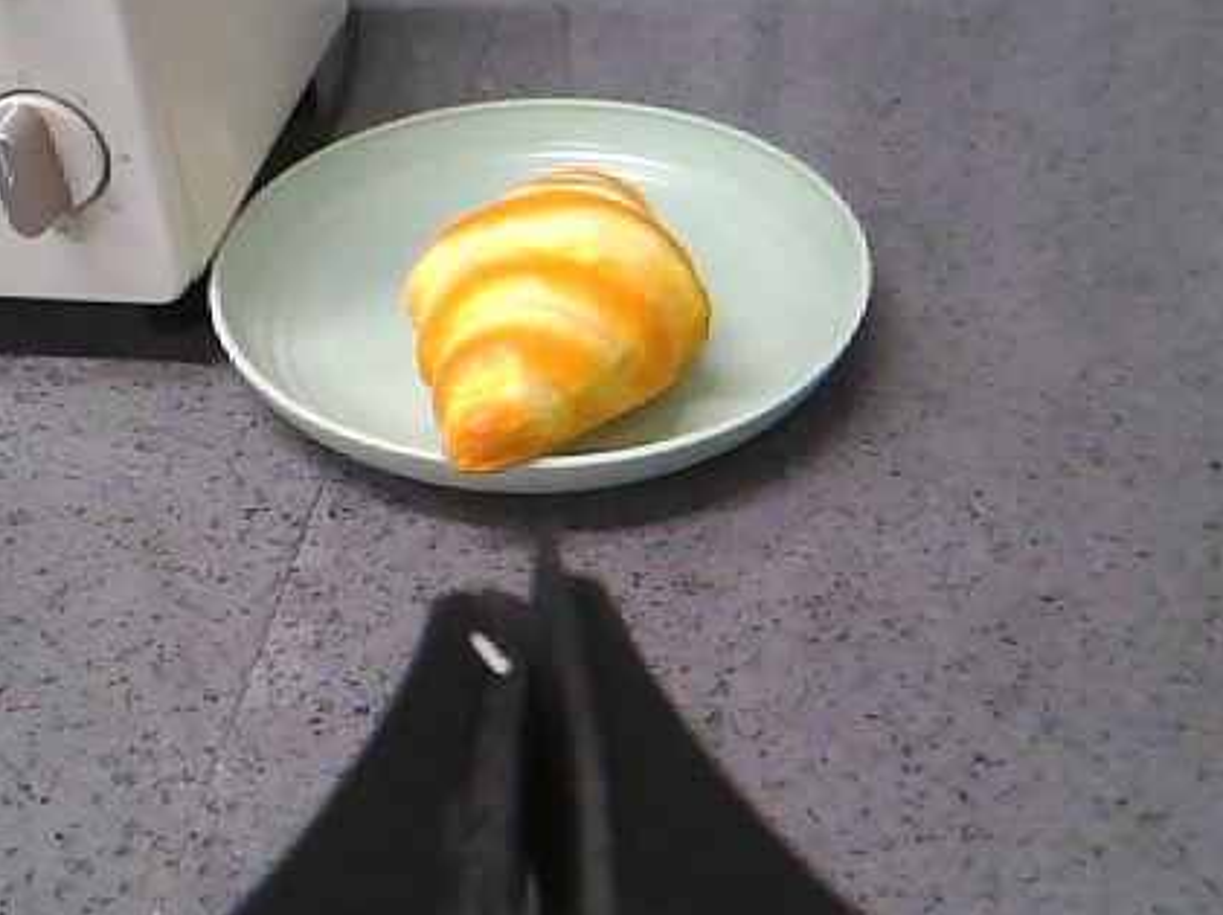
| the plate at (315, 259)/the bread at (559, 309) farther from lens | the plate |
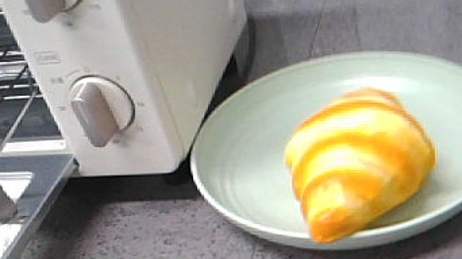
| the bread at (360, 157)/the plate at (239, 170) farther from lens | the plate |
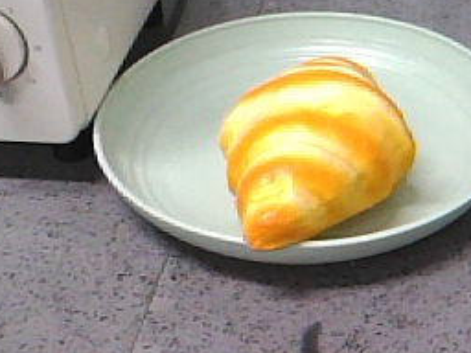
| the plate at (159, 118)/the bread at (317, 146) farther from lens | the plate |
